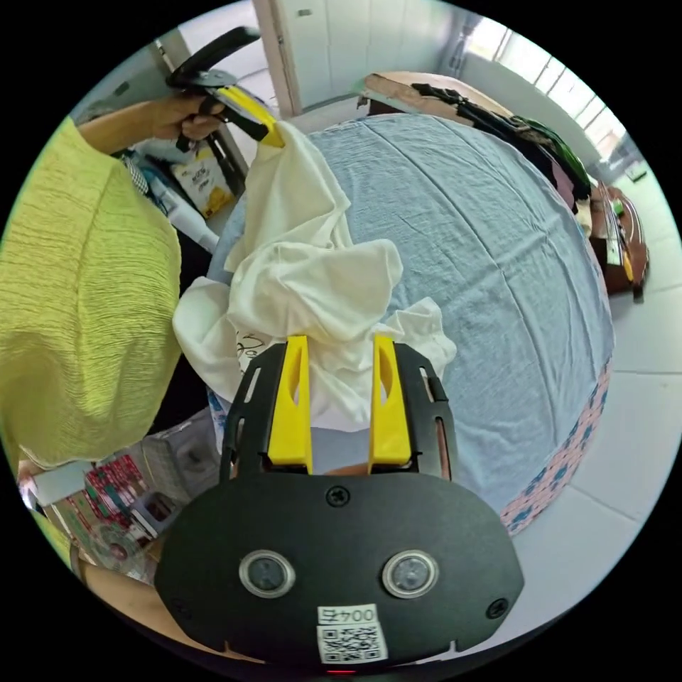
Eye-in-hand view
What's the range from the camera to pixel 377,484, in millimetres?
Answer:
about 47 mm
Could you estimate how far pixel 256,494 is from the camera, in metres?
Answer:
about 0.044 m
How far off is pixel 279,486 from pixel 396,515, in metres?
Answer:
about 0.033 m
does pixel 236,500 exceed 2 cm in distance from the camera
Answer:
yes
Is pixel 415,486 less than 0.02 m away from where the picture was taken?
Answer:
no
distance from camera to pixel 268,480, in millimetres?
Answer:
about 48 mm
